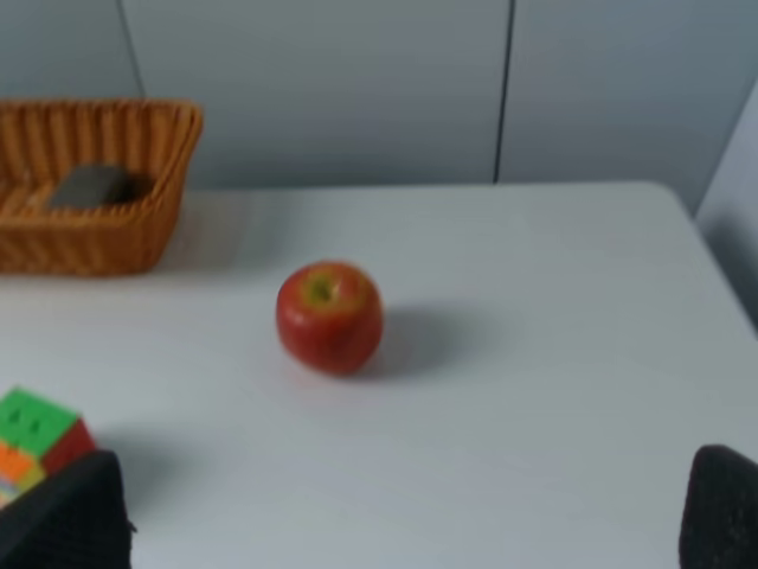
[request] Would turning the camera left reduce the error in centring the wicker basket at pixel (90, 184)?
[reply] Yes.
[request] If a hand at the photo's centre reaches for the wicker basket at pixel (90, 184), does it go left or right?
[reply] Left.
